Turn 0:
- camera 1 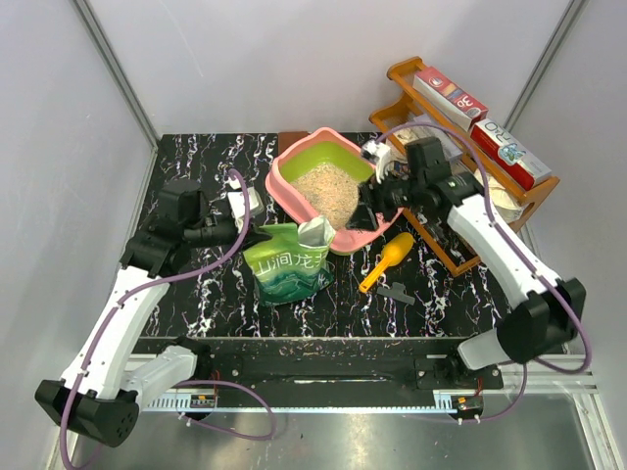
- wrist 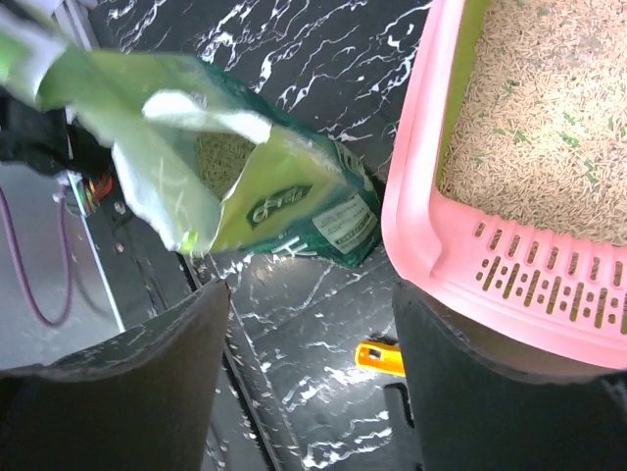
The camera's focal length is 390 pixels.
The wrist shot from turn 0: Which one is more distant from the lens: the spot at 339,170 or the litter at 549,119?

litter at 549,119

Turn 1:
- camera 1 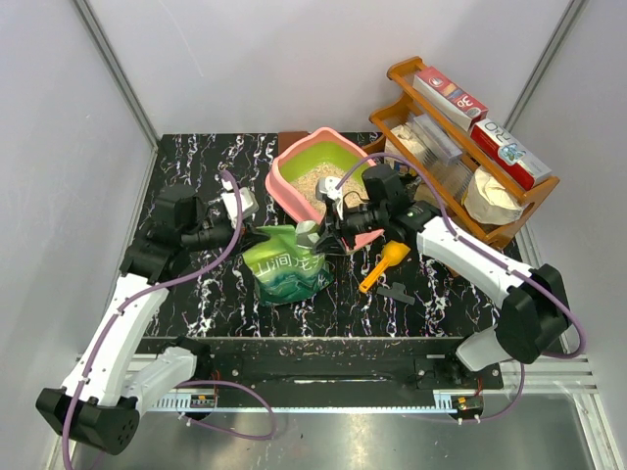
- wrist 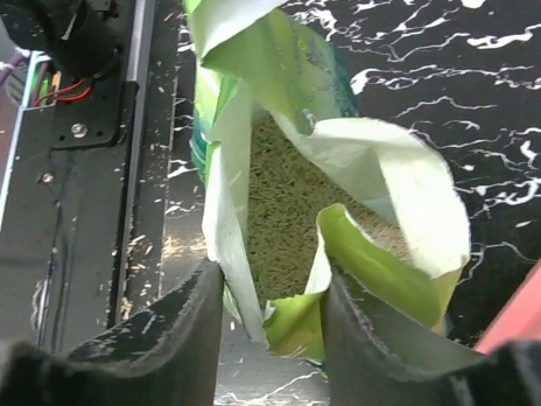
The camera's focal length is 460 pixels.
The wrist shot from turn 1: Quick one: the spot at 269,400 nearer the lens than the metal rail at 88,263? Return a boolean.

True

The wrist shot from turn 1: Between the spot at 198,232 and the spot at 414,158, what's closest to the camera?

spot at 414,158

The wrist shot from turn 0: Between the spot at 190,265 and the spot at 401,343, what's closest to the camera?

spot at 401,343

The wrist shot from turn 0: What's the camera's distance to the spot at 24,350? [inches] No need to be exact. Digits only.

23

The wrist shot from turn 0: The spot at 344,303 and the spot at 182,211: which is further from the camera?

spot at 344,303

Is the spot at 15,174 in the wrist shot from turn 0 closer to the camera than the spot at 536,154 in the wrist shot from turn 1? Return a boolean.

False

